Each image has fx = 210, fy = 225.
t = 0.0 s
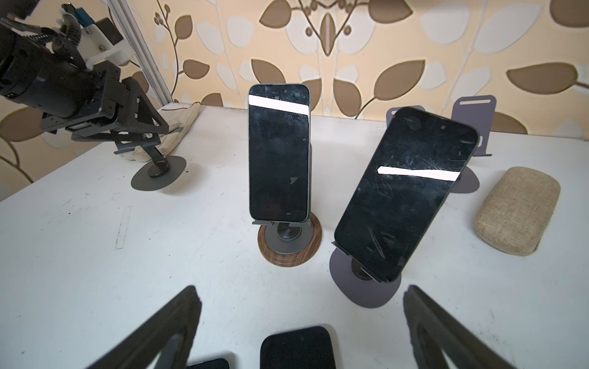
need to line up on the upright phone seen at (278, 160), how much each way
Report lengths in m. Left 0.025 meters; up 0.003 meters.
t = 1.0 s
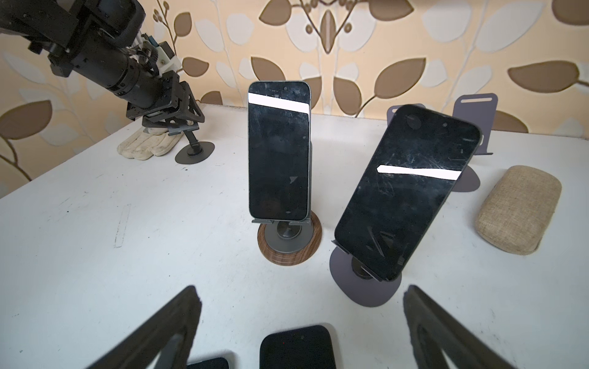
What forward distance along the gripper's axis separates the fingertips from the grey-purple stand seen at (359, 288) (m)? About 0.104 meters.
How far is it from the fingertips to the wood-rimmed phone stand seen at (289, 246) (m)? About 0.187 meters.
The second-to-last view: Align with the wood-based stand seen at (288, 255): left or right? Left.
